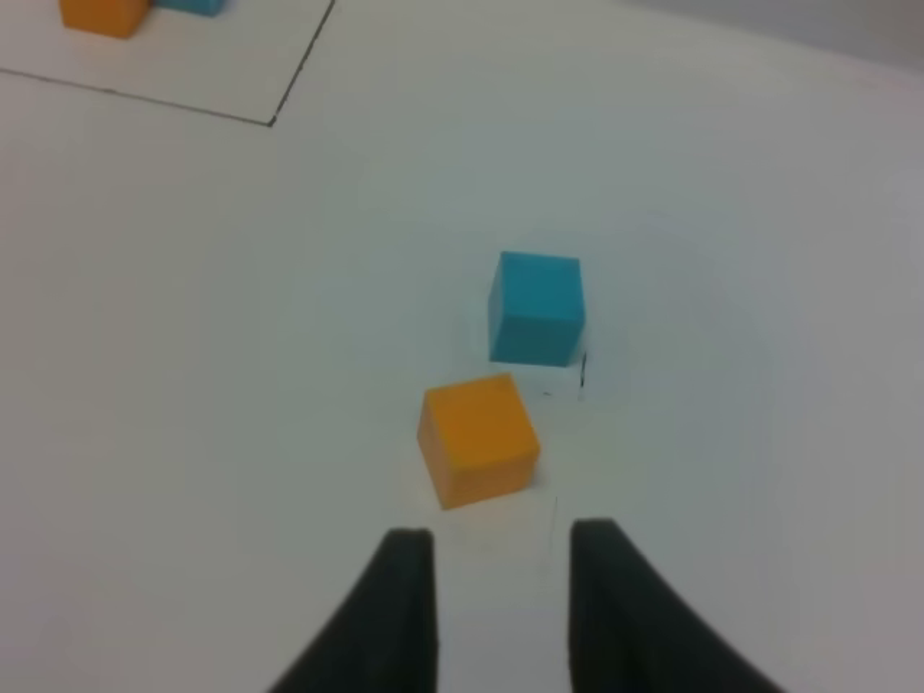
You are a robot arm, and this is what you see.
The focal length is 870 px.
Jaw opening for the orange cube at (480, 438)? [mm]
52 millimeters.
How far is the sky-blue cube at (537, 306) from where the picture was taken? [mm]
415 millimeters.
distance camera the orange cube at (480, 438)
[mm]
368 millimeters.
